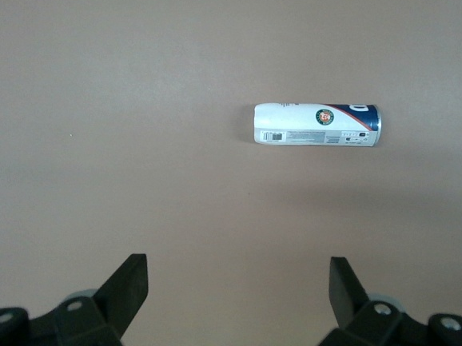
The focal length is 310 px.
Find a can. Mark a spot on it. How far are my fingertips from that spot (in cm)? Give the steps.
Where the fingertips would meet: at (238, 274), depth ~ 16.4 cm
Can: at (281, 124), depth ~ 51.6 cm
Forward = object depth - fingertip depth = 51.6 - 16.4 = 35.2 cm
Right of the fingertips ~ 4.9 cm
Down from the fingertips ~ -11.8 cm
Distance = sqrt(forward**2 + right**2 + down**2) = sqrt(35.2**2 + 4.9**2 + (-11.8)**2) = 37.4 cm
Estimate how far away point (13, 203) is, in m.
0.623
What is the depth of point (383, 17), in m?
0.558
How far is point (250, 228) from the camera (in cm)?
61.7
